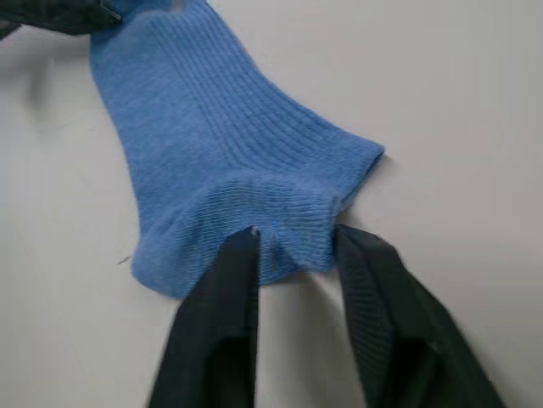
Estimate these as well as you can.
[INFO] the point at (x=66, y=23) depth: 195 mm.
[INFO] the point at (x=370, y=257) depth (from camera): 73 mm.
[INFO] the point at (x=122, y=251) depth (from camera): 130 mm.
